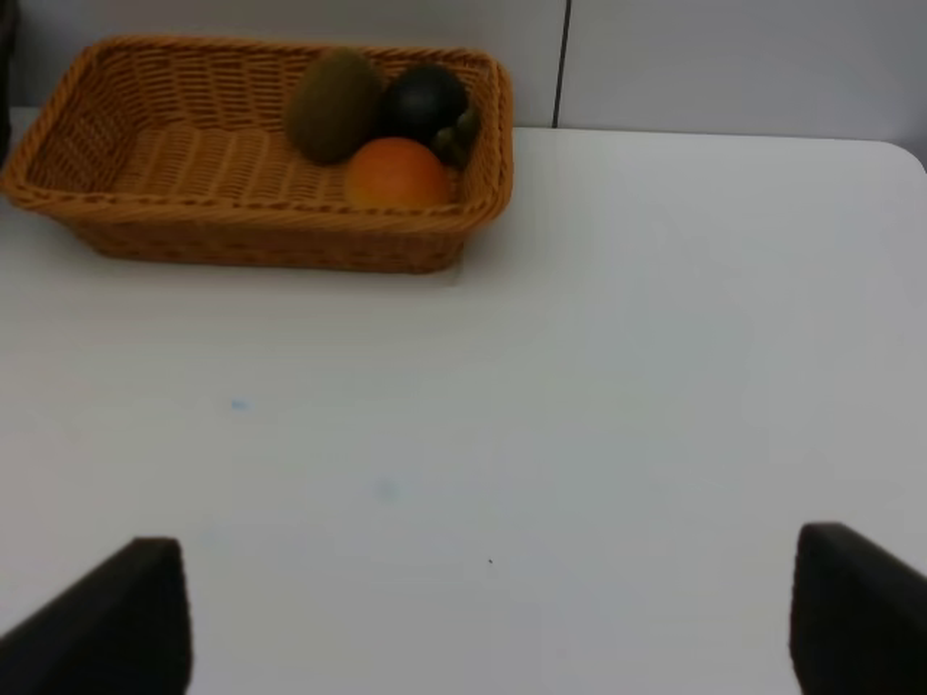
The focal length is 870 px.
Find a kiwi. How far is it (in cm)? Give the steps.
Pixel: (329, 119)
Endpoints: (309, 158), (362, 53)
Apparent size = sqrt((362 - 309)^2 + (158 - 53)^2) = 118 px
Real size ≈ 8.8 cm
Distance from the camera = focal length * real size / apparent size = 870 * 8.8 / 118 = 64.9 cm
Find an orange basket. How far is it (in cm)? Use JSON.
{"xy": [155, 151], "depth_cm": 70.2}
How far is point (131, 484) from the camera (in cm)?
48.6
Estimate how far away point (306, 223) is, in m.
0.546
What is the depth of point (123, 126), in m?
0.702
